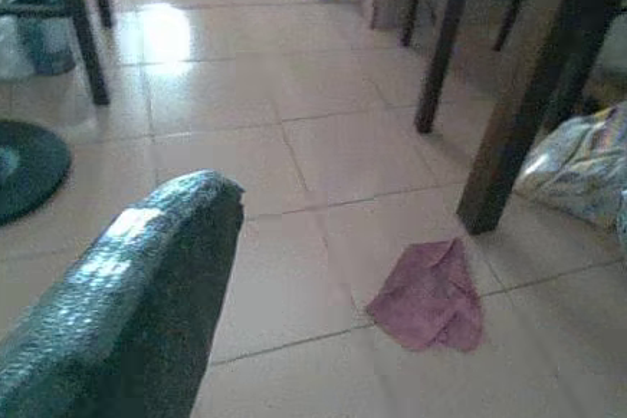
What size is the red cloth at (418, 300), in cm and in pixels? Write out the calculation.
True size ≈ 20.7 cm
Endpoints: (367, 308), (476, 293)
Apparent size = sqrt((476 - 367)^2 + (308 - 293)^2) = 110 px
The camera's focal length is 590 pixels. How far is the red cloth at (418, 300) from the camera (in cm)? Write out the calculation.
Depth = focal length * true size / apparent size = 590 * 20.7 / 110 = 111.0 cm
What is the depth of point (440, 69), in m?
1.292
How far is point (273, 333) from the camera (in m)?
0.963
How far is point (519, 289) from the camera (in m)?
1.101
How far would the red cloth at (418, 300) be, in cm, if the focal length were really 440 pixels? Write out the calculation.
Depth = focal length * true size / apparent size = 440 * 20.7 / 110 = 82.8 cm
